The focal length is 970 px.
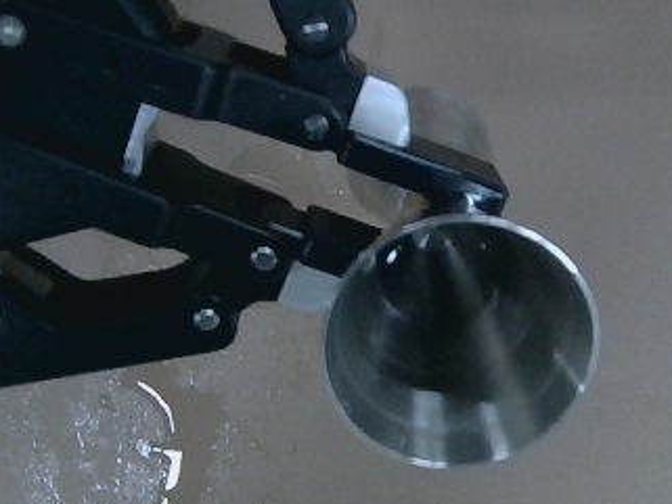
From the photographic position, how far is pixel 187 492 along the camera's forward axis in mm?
428

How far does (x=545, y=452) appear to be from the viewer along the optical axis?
403 mm

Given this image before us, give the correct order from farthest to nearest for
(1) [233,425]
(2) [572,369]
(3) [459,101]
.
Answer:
(1) [233,425] > (3) [459,101] > (2) [572,369]

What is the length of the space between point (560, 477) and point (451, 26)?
0.642 feet

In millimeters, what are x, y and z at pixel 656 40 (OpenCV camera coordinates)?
(130, -87, 385)

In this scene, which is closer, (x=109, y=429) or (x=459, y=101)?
(x=459, y=101)

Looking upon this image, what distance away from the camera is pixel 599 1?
388 mm

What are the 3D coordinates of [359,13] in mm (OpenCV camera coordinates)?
(10, -98, 403)

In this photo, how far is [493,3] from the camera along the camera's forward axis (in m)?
0.395

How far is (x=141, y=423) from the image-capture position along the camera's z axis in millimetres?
429

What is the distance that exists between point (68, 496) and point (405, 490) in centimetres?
14.6

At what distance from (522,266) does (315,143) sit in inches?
2.34

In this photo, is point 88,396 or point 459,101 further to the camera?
point 88,396

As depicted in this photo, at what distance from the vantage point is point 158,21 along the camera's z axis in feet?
0.753

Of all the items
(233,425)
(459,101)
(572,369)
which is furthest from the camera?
(233,425)

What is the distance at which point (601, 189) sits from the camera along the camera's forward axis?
15.44 inches

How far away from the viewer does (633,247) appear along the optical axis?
392 millimetres

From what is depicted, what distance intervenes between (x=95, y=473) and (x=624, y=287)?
0.241m

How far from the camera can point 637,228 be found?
0.391 meters

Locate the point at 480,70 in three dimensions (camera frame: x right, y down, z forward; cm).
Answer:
(5.9, -7.5, 39.7)

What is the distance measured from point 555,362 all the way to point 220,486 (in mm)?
253

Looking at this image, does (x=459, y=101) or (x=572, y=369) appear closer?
(x=572, y=369)

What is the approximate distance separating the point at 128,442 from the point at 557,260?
11.23 inches
